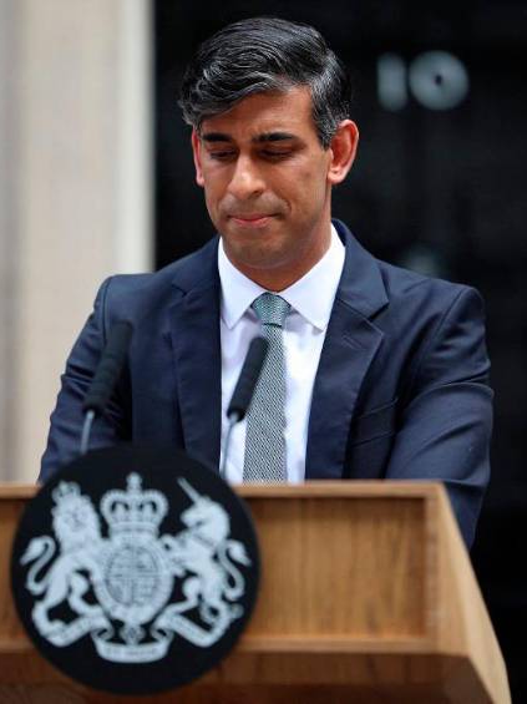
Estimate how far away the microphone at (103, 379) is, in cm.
596.1
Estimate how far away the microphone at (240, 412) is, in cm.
601.2
